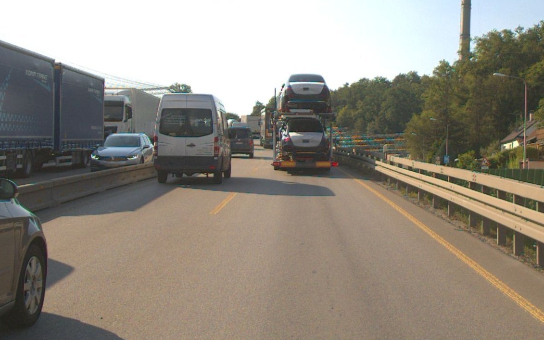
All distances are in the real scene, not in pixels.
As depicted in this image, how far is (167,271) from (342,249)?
8.65 ft

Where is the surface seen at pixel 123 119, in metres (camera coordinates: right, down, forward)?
(-8.28, -2.73, 43.83)

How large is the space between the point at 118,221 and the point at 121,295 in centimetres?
606

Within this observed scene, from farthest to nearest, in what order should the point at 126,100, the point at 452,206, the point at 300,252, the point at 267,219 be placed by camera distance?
the point at 126,100 > the point at 452,206 > the point at 267,219 > the point at 300,252

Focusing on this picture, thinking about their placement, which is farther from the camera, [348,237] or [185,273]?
[348,237]

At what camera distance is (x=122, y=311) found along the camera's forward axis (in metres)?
6.79

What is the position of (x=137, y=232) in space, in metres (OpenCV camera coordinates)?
(-2.06, 0.91, 12.10)

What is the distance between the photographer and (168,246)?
1064cm

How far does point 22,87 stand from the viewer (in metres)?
25.2

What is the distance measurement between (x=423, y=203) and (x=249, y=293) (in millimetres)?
10642

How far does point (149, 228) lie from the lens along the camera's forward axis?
12.8m

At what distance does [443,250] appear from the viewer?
1031 centimetres

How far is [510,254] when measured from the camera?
994cm

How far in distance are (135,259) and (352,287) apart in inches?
118

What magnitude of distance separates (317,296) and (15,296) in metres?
2.78

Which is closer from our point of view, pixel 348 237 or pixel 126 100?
pixel 348 237

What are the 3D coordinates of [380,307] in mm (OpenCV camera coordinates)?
(969, 1162, 6936)

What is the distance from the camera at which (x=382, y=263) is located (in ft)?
30.1

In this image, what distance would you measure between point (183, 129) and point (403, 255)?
1347 centimetres

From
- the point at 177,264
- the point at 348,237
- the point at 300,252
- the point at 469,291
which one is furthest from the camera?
the point at 348,237

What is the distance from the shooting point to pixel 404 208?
52.8ft

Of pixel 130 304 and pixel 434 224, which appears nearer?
pixel 130 304

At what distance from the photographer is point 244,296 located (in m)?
7.39
